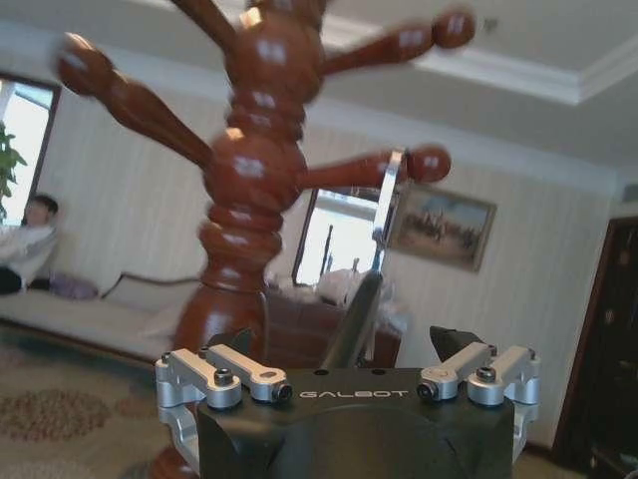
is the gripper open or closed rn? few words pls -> Looks open, fingers apart
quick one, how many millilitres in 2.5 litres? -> 2.5 litres is 2500 millilitres.
How far does the spot at pixel x=511, y=123 lie from the point of view of this shot? Roughly is fine. Spell it out. -> Two hundred eighty-seven centimetres.
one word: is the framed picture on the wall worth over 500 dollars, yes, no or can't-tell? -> can't-tell
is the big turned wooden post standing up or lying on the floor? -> It's standing upright, though the camera view is a bit tilted.
